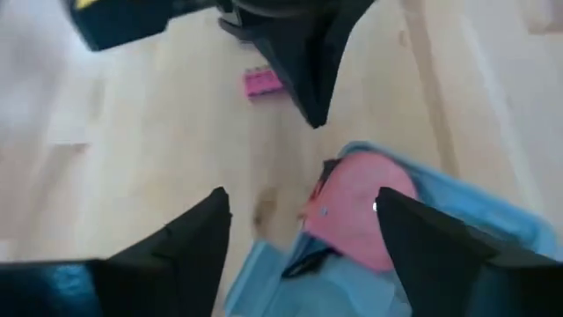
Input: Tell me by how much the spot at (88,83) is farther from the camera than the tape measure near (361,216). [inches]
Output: 3.9
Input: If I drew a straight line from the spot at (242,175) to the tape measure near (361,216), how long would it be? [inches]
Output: 3.5
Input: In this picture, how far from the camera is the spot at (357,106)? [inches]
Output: 8.3
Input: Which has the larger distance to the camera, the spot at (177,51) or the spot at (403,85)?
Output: spot at (177,51)
